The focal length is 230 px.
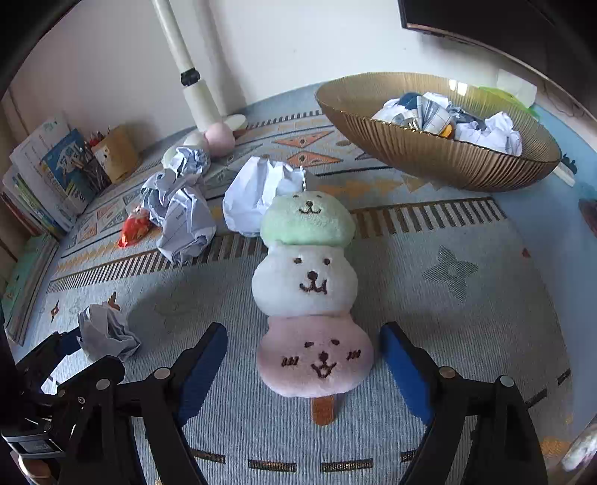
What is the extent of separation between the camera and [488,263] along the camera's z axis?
0.123 meters

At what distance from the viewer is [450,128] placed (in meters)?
0.156

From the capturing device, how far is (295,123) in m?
0.310

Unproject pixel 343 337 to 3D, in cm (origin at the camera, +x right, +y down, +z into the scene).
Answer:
(1.8, 3.2, 9.4)

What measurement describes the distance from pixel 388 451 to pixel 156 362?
158mm

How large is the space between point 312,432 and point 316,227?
0.107 metres

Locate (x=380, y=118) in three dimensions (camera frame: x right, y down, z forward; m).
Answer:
(0.080, -0.145, 0.187)

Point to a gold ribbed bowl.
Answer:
[422, 149]

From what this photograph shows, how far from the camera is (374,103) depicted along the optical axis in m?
0.244

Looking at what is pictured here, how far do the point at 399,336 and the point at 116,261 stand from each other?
0.293 m

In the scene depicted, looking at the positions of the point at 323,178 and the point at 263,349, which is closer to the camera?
the point at 263,349

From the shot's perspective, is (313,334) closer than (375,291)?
Yes

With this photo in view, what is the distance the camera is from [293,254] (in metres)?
0.110

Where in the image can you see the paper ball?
[106,332]

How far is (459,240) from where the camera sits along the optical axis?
5.48 inches

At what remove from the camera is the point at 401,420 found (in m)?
0.088

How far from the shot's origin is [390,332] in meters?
0.099

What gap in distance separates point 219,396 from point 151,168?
44.3 centimetres

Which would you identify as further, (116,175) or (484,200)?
(116,175)
